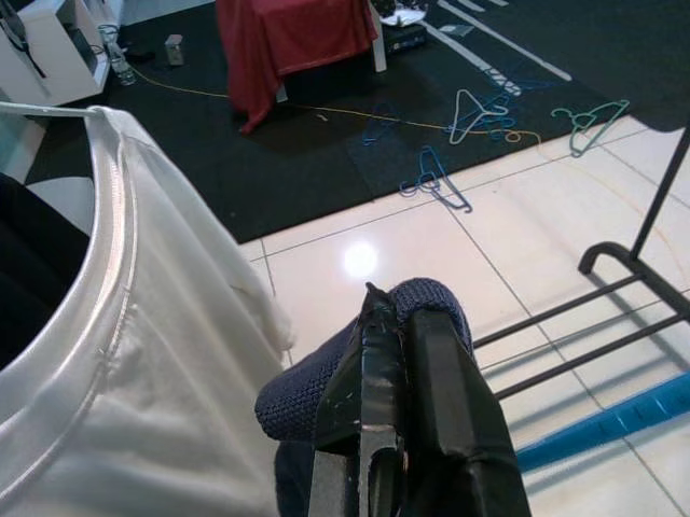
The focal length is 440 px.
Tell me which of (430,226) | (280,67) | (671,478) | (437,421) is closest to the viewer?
(437,421)

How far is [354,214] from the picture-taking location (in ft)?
3.949

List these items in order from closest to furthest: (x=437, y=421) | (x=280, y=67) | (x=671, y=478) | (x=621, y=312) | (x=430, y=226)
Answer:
(x=437, y=421) < (x=671, y=478) < (x=621, y=312) < (x=430, y=226) < (x=280, y=67)

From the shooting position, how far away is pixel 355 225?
3.872ft

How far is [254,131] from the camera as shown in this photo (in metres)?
1.515

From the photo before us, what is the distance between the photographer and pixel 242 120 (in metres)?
1.578

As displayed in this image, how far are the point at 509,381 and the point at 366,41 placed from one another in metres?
1.144

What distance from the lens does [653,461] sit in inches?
29.20

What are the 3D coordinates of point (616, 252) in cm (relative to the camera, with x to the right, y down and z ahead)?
(53.8, -1.5, 87.8)

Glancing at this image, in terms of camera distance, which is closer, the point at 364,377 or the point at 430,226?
the point at 364,377

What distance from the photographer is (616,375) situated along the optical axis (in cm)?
83.5

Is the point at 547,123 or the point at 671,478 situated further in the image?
the point at 547,123

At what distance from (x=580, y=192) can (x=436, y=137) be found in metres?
0.447

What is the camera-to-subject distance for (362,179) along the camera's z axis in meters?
1.282

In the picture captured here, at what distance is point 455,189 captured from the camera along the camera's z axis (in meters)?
1.216

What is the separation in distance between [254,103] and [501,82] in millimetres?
847

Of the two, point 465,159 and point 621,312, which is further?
point 465,159

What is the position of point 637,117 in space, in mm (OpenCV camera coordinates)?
(864, -425, 1305)

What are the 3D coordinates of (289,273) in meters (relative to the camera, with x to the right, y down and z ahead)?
(-0.148, 0.034, 1.101)

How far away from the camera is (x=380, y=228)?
116.0 cm

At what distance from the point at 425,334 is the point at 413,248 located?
1.037 metres

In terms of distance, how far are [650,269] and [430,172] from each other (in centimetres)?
60.9

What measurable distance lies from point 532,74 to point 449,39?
16.26 inches
